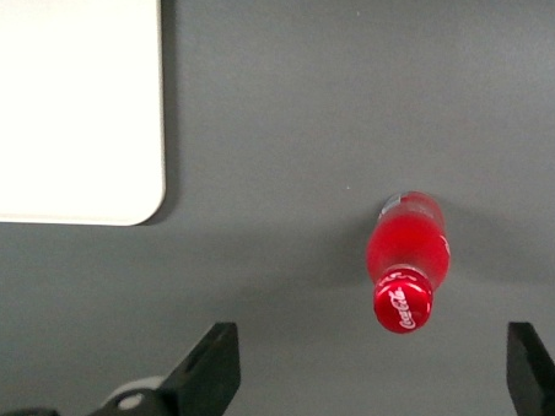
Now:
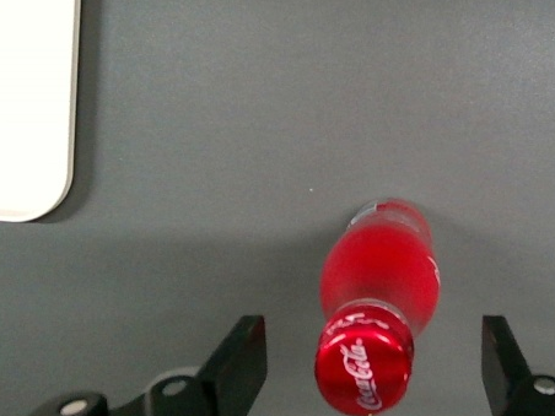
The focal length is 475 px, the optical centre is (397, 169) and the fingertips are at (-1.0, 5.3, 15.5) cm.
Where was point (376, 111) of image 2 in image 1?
[395, 123]
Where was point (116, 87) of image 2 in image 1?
[192, 118]
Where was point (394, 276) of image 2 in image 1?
[418, 251]
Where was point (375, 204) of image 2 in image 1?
[399, 197]
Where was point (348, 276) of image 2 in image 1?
[386, 251]
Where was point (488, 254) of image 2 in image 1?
[488, 230]
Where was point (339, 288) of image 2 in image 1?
[381, 259]
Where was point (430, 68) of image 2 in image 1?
[435, 86]
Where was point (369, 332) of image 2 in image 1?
[405, 283]
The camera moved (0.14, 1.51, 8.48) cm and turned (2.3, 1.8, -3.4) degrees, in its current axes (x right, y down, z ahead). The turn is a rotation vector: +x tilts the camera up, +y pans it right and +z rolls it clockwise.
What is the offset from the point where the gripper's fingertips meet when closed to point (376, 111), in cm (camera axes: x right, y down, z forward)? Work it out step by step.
Match in image 1: (395, 123)
Lens distortion: small
Without the rotation = (395, 123) rotated by (-2.3, -1.8, 3.4) degrees = (382, 142)
Shift in y = 142 - 111 = 31 px
Pixels from centre = 142 - 169 = -27 px
Depth = (focal length · move down - pixels from centre · move ahead) / shift = (475 · 1.51 - (-27) · 8.48) / 31 = (717.25 - (-228.96)) / 31 = 946.21 / 31 = 30.5 cm
Right of the camera = (x - centre x) · depth / focal length = (376 - 397) · 30.5 / 475 = -1.3 cm
Down from the camera = (y - centre y) · depth / focal length = (111 - 169) · 30.5 / 475 = -3.7 cm
Offset = (right, down, depth) - fingertips = (-1.3, -3.7, 30.5) - (-1.0, 5.3, 15.5) = (-0.3, -9.0, 15.0) cm
If I closed now, would that point be between the fingertips? no
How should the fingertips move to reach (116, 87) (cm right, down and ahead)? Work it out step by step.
Match in image 1: (192, 118)
Lens distortion: small
Without the rotation = (192, 118) rotated by (-2.3, -1.8, 3.4) degrees = (178, 124)
Shift in x = 178 - 116 = 62 px
Pixels from centre = 178 - 397 = -219 px
Depth = (focal length · move right - pixels from centre · move ahead) / shift = (475 · 0.14 - (-219) · 8.48) / 62 = (66.5 - (-1857.12)) / 62 = 1923.62 / 62 = 31.0 cm
Right of the camera ≈ -18.5 cm
Down from the camera ≈ -5.4 cm
Offset = (right, down, depth) - fingertips = (-18.5, -5.4, 31.0) - (-1.0, 5.3, 15.5) = (-17.5, -10.7, 15.5) cm
If I closed now, would that point be between the fingertips? no
